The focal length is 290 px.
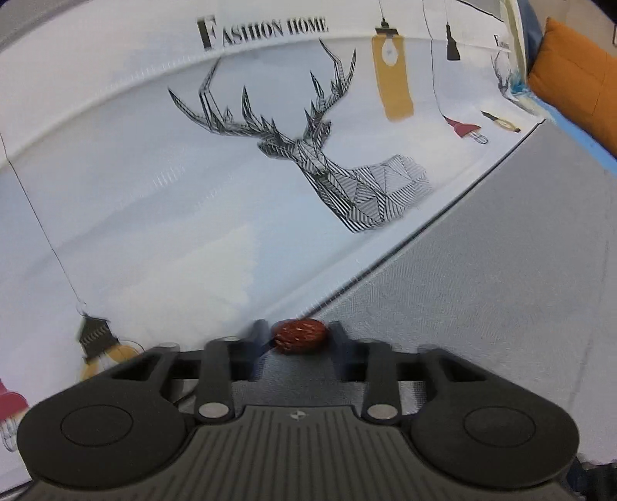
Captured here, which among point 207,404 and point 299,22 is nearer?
point 207,404

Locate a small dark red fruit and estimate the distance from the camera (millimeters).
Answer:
(299,336), 159 millimeters

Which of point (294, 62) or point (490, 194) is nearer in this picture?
point (294, 62)

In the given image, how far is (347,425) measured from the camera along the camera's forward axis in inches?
2.22

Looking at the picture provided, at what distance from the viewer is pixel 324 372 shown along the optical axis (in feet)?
0.51

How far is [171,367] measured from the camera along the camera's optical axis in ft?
0.26

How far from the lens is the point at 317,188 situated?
236 millimetres

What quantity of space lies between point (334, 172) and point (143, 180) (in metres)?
0.16

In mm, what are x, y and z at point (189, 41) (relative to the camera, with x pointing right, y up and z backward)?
(-83, 161, -156)

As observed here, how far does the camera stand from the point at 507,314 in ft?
0.56

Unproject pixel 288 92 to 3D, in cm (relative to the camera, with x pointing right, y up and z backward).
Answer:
(-1.0, 14.5, -22.3)

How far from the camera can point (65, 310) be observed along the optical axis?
6.27 inches

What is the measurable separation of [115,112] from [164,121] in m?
0.04

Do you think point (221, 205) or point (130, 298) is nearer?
point (130, 298)

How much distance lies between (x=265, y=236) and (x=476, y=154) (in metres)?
0.29

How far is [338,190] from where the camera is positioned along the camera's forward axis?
9.41 inches

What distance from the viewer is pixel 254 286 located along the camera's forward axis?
19.0cm

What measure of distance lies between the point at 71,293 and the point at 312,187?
0.21 meters
